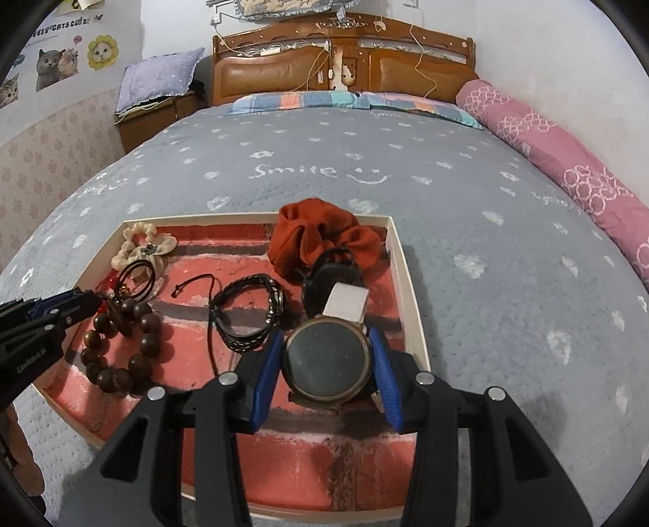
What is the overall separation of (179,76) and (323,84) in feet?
3.09

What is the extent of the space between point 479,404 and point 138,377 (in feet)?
0.68

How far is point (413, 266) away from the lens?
24.1 centimetres

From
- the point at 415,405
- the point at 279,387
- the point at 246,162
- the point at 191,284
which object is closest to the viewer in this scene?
the point at 415,405

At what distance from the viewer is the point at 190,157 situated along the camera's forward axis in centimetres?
52.4

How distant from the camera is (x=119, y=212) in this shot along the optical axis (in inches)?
13.24

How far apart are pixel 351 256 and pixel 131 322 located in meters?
0.21

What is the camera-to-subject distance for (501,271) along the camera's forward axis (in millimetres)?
231

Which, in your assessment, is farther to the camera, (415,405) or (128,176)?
(128,176)

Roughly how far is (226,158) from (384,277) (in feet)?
1.50

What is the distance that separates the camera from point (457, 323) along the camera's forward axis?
0.615ft

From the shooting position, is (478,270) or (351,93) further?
(351,93)

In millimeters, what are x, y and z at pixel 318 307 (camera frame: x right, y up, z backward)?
(-5, -28, -171)

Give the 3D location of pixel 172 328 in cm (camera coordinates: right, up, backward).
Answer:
(-12.8, -5.3, -17.7)

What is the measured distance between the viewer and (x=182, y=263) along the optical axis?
0.23m

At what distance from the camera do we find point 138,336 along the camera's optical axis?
168 millimetres

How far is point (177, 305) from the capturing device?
0.640 feet

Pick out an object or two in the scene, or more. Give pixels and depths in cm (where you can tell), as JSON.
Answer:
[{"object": "wooden headboard", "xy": [345, 61], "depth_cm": 114.4}, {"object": "pink bolster", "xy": [568, 162]}, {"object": "pale strap", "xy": [347, 302], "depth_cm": 12.8}, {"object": "orange scrunchie", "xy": [321, 239], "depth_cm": 19.1}, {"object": "round dark-faced watch", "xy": [327, 361], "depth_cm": 10.5}, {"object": "cream braided hair tie", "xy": [140, 247]}]
